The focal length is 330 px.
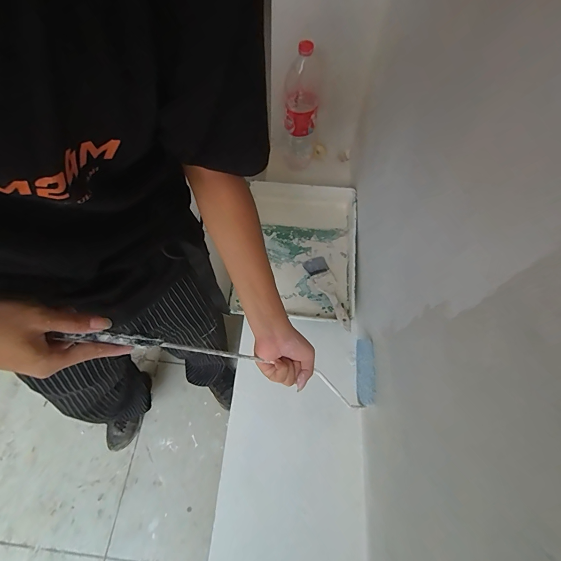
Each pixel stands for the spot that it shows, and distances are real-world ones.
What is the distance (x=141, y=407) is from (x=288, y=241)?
719 millimetres

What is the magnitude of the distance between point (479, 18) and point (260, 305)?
1.571ft

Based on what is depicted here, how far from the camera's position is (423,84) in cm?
59.8

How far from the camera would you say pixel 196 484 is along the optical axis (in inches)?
43.44

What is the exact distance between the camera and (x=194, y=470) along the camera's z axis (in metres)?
1.122

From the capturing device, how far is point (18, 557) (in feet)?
3.367

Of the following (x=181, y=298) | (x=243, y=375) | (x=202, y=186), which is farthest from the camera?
(x=243, y=375)

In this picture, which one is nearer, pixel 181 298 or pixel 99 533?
pixel 181 298

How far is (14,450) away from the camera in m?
1.152

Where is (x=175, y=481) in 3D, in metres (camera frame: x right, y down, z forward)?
(-0.354, 0.680, 1.114)

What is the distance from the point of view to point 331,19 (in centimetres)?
74.7

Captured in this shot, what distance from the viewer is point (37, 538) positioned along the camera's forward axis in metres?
1.048

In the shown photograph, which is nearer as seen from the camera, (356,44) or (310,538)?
(310,538)

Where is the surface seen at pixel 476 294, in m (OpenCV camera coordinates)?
(0.181, 0.013, 0.304)

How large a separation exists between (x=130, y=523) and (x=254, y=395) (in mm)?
776

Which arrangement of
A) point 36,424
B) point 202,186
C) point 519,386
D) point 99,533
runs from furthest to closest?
point 36,424 > point 99,533 > point 202,186 > point 519,386

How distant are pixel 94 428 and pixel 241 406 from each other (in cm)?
80.7

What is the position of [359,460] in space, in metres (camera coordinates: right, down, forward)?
(0.154, 0.349, 0.639)

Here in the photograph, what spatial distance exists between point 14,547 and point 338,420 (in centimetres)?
117.0

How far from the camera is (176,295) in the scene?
556mm

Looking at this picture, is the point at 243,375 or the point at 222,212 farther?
the point at 243,375

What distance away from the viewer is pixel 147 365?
1.262 m

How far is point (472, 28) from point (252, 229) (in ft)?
1.337
